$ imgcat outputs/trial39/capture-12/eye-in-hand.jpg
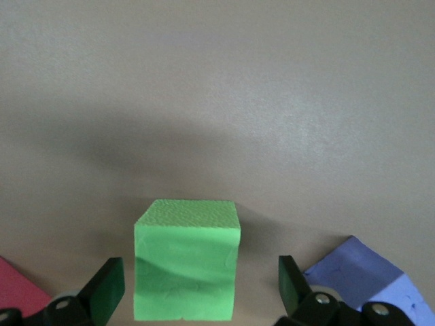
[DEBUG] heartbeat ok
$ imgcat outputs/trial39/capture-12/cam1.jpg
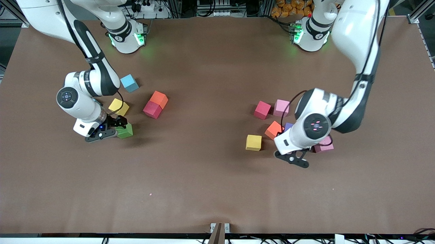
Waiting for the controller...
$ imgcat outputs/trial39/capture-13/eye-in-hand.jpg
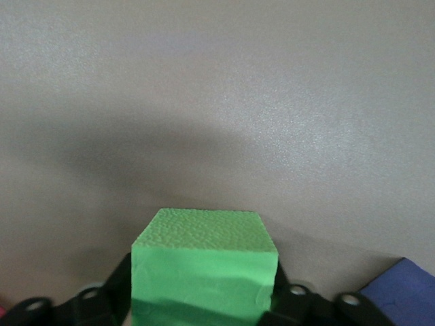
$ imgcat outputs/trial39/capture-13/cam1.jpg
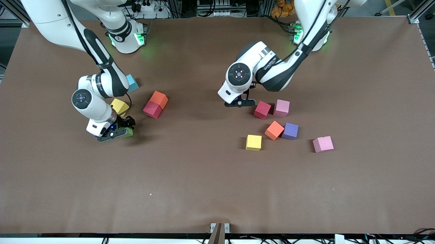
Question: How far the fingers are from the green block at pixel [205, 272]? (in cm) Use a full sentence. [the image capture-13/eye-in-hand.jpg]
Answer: The distance separating the green block at pixel [205, 272] from the fingertips is 6.1 centimeters.

